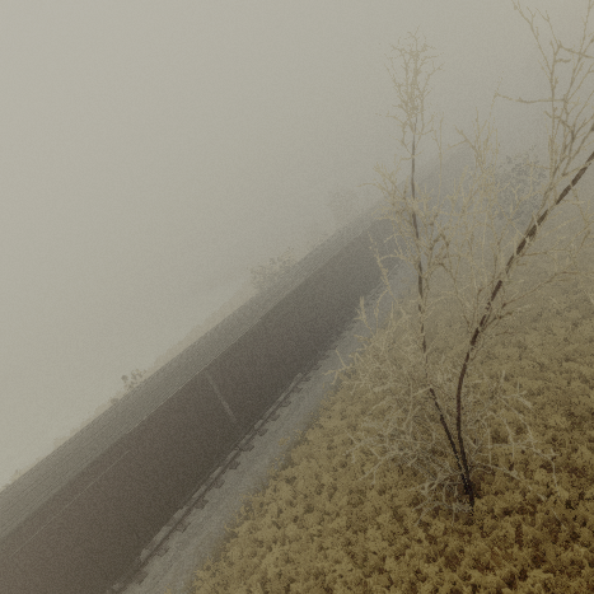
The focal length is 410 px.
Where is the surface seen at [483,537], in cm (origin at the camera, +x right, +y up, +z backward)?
(516, -665, -1087)

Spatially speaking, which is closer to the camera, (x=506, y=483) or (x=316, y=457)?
(x=506, y=483)

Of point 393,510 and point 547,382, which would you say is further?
point 547,382

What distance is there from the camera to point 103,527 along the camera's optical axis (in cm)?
1289

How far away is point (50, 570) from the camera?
11.7 m

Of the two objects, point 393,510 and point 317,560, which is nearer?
point 317,560

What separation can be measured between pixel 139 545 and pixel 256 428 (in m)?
7.36

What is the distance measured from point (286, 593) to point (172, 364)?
32.2ft

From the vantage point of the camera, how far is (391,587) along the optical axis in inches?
406

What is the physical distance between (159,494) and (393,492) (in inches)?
324

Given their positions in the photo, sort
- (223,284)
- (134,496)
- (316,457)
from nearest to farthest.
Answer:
1. (134,496)
2. (316,457)
3. (223,284)

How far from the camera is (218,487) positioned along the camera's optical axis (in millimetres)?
16760

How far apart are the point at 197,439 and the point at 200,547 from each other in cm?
375

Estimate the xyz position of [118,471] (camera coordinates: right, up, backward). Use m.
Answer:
(-5.94, -5.85, -13.50)

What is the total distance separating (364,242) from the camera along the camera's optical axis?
89.8 feet

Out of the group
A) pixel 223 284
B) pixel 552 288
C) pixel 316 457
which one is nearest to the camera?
pixel 316 457

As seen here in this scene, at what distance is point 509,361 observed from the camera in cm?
1685

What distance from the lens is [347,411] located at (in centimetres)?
1824

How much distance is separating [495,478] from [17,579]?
45.8 feet
